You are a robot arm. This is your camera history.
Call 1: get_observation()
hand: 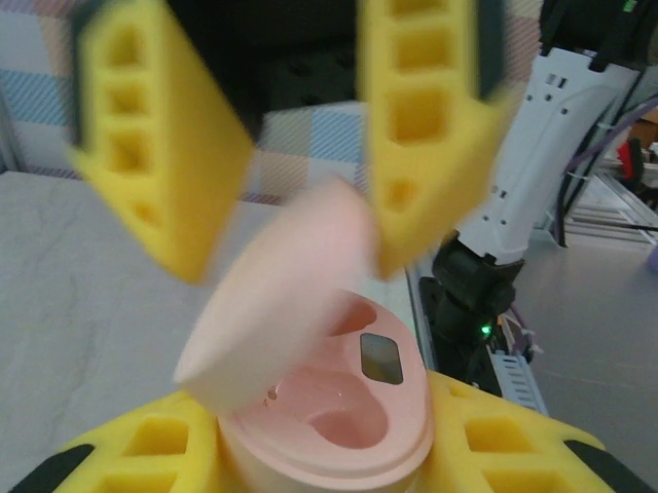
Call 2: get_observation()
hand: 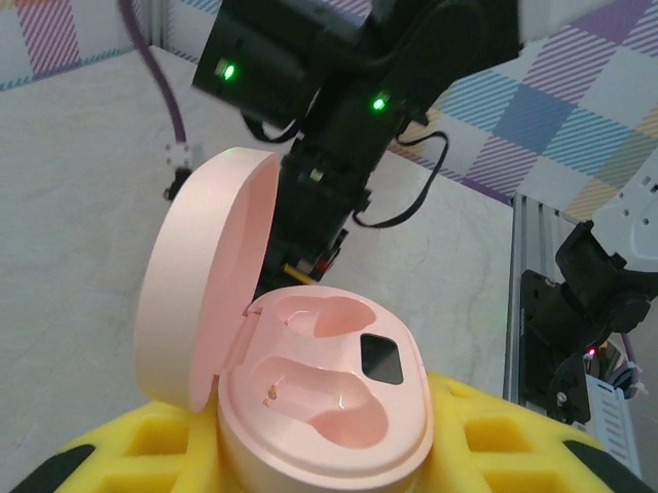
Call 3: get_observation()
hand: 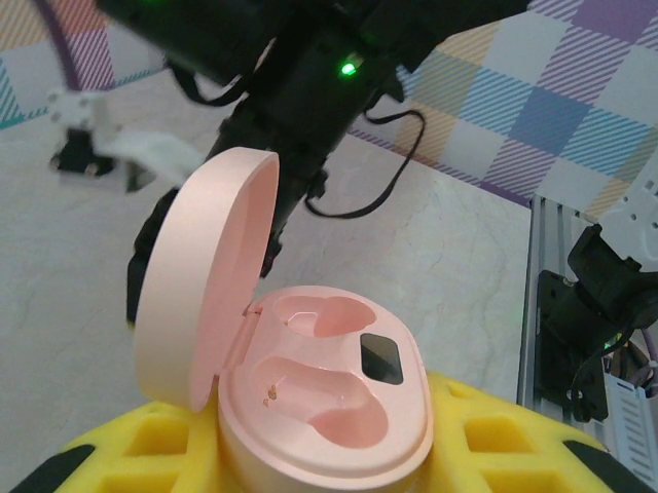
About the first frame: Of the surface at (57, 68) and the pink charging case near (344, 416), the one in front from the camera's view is the pink charging case near (344, 416).
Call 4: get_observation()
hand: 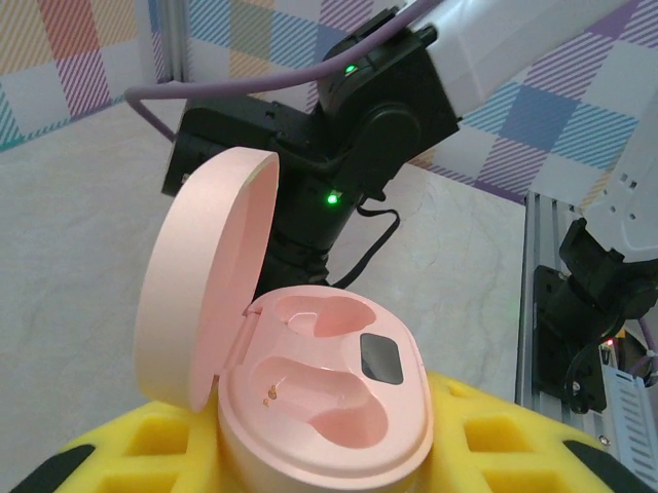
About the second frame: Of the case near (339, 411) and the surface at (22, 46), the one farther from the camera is the surface at (22, 46).
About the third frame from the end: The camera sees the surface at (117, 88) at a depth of 61 cm.
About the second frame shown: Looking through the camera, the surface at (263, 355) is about 8 cm away.
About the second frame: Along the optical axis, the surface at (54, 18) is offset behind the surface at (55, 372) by 28 cm.
